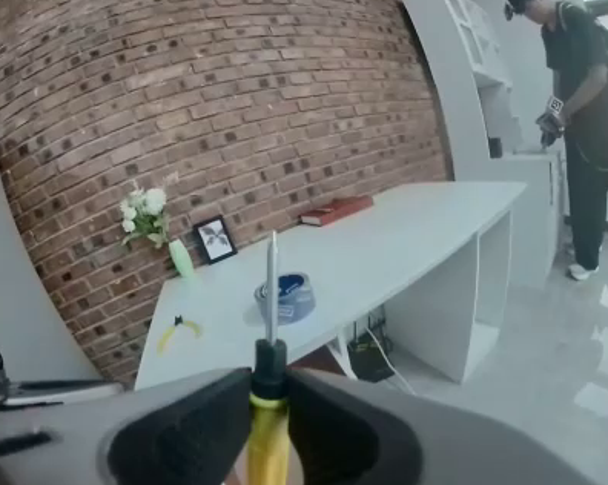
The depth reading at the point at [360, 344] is 41.0 in.
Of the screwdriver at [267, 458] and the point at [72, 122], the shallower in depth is the screwdriver at [267, 458].
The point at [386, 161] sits 44.6 in from the camera.
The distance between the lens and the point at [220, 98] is 28.8 in.
